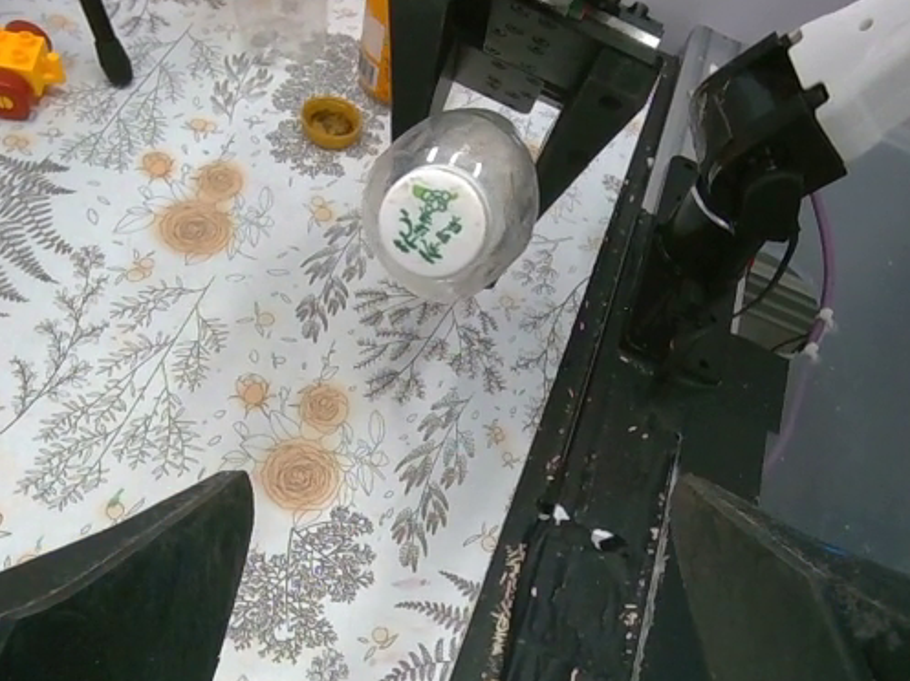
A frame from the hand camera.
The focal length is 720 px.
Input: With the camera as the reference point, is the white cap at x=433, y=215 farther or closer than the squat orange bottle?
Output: closer
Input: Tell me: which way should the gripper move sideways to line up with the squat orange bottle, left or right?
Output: left
